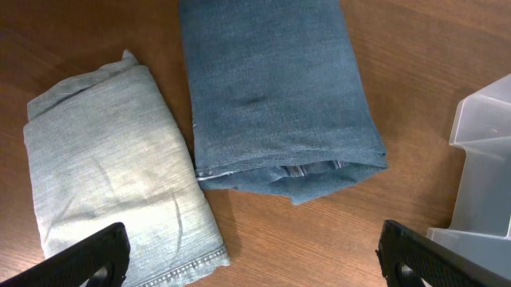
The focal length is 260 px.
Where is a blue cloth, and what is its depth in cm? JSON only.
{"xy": [288, 140], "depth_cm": 25.1}
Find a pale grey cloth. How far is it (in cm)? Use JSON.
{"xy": [112, 175], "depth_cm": 26.5}
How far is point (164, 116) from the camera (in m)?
0.286
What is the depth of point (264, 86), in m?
0.265
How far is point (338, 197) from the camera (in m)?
0.305
